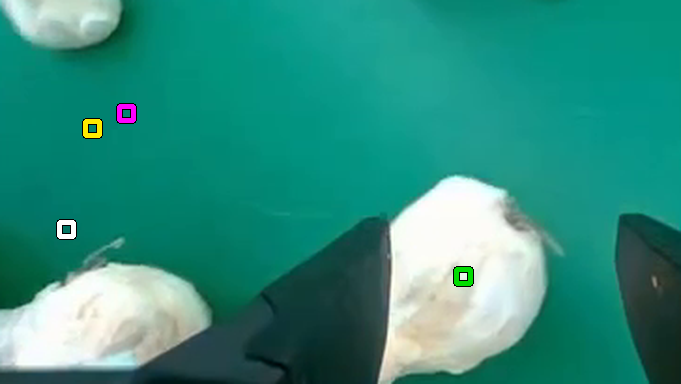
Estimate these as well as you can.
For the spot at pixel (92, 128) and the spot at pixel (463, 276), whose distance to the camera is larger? the spot at pixel (92, 128)
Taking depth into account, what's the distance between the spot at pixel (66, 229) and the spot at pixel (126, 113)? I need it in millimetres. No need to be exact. approx. 37 mm
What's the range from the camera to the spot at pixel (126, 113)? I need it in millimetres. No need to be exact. approx. 189 mm
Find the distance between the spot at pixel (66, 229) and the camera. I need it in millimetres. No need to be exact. approx. 187 mm
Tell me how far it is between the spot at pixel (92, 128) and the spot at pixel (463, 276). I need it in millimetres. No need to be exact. approx. 124 mm
